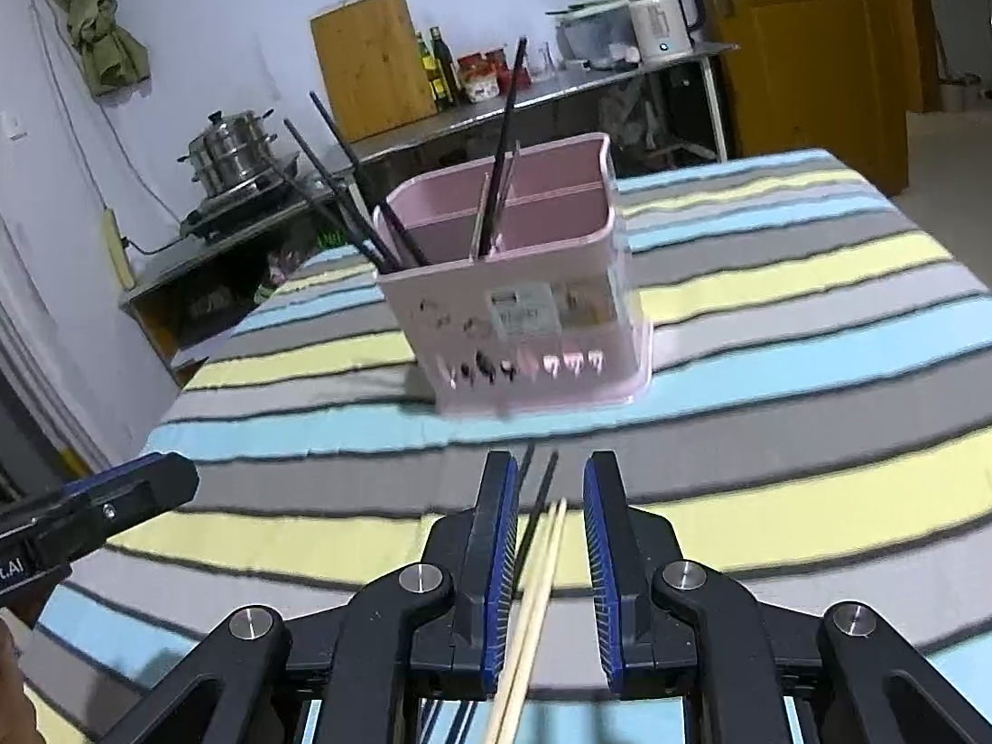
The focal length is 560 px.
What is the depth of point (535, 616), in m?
0.23
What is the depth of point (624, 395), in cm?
33.2
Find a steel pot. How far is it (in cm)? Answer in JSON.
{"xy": [231, 150], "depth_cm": 127.0}
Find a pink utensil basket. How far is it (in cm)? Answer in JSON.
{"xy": [537, 325], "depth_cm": 31.5}
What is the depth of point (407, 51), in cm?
149.6
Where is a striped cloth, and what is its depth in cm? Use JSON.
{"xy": [848, 419], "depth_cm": 26.1}
